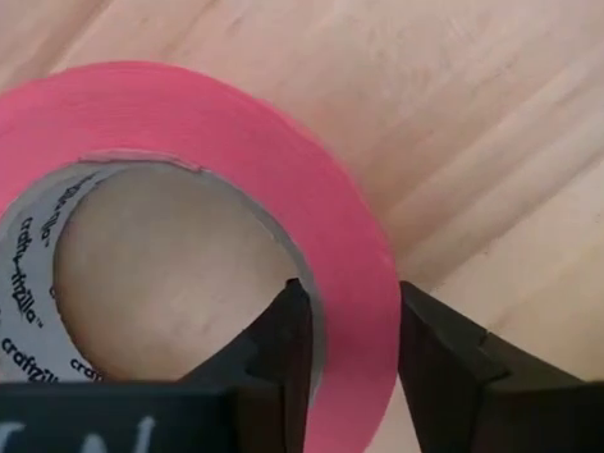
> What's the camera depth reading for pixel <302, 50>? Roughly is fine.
I'd say 4 in.
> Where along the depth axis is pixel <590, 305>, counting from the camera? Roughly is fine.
5 in or so.
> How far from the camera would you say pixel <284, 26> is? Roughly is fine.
Pixel <284, 26> sits about 4 in away.
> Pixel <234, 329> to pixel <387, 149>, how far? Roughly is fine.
Close to 3 in.
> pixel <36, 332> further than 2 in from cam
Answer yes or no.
Yes
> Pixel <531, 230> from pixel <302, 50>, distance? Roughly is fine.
Estimated: 3 in.
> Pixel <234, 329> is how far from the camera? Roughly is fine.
Estimated at 5 in.
